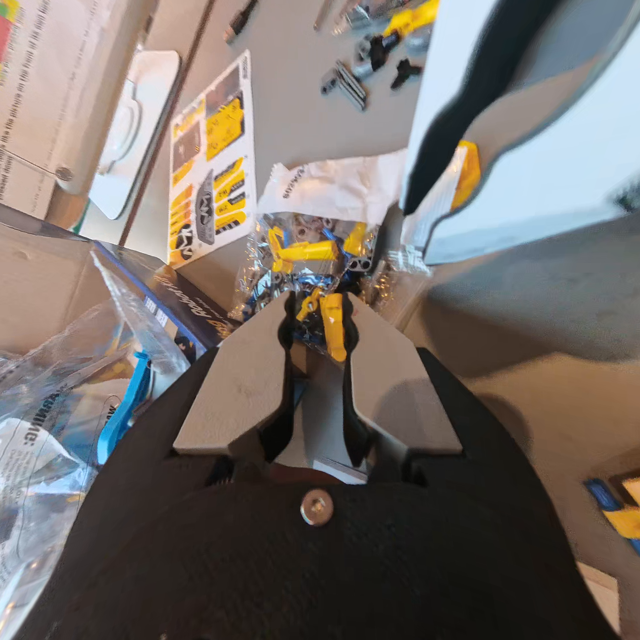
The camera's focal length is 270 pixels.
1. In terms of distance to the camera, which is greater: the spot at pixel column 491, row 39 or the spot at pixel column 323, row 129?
the spot at pixel column 323, row 129
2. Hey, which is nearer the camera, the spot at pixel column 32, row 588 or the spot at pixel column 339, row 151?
the spot at pixel column 32, row 588
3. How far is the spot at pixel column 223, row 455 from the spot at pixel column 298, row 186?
about 150 millimeters
